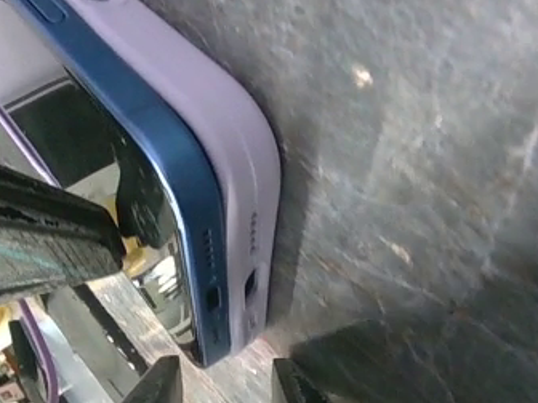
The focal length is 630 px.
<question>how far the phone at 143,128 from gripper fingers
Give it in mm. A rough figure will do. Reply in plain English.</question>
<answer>72 millimetres.</answer>
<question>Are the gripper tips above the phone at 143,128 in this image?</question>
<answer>No.</answer>
